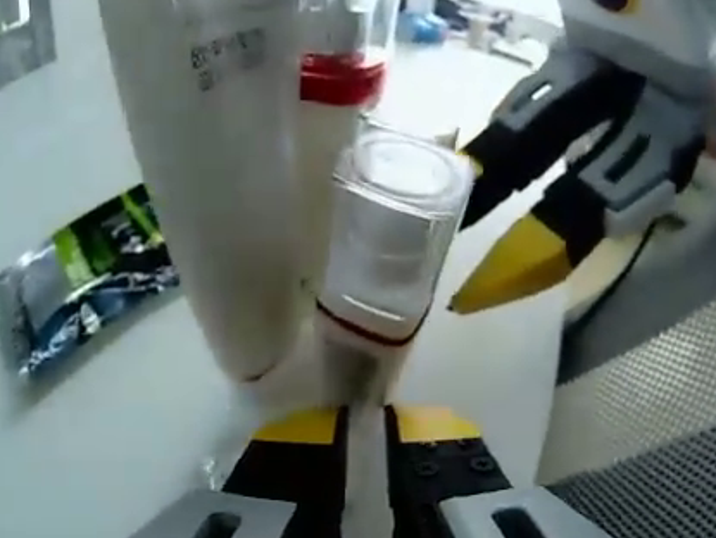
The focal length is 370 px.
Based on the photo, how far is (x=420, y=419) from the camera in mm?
95

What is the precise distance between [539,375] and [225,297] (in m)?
0.164

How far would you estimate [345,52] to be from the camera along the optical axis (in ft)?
0.312

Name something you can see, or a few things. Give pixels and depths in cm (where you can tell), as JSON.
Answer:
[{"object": "green sachet", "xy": [88, 299], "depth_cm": 16.9}, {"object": "red-collared pump bottle", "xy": [339, 66], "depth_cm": 9.4}, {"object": "small clear-capped bottle", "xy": [390, 254]}, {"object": "mesh chair", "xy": [706, 447]}, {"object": "tall white tube", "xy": [218, 83], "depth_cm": 5.6}]

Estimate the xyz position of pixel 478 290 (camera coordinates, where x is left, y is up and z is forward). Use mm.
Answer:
(-43, -8, 126)

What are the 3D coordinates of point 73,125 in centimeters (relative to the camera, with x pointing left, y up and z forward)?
(35.1, 17.2, 32.3)

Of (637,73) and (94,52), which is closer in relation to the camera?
(637,73)

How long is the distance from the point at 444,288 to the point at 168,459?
0.172m

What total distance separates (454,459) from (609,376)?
144 mm

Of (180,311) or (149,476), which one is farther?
(180,311)

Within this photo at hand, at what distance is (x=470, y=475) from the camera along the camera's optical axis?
0.070 m

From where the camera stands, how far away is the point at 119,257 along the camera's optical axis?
19.4 centimetres

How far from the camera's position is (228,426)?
0.467ft

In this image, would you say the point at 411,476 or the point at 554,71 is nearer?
the point at 411,476

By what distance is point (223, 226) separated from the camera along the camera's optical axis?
77 mm

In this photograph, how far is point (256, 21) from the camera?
2.26 inches

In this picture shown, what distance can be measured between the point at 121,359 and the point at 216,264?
0.120 m

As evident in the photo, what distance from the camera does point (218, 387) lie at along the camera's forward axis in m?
0.154
